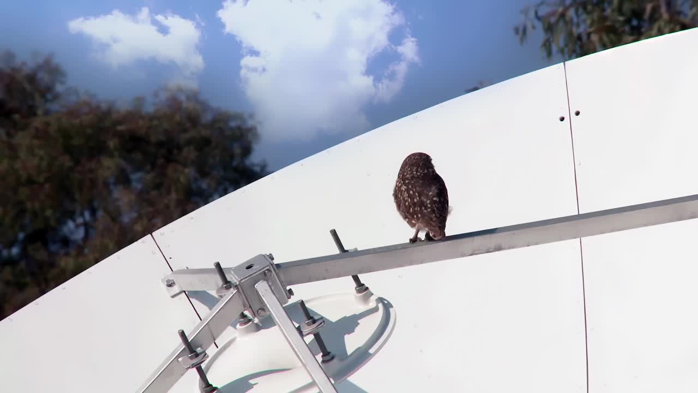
Operator: Range to the curved white panel @ [431, 298] (centimeters)? Reply in plain English.
Robot: 259 cm from the camera.
Operator: Is pixel [60, 334] or the bolt @ [316, 335] the nearer one? Reply in plain English.
Robot: That's the bolt @ [316, 335].
Operator: how far away is the curved white panel @ [431, 298] from the bolt @ [316, 335]
Use centimeters. Reply in plain English.
Robot: 69 cm or so.
Operator: From pixel [60, 334], how far is pixel [483, 336] (centimeters)? Reply in plain English.
Robot: Estimated: 109 cm.
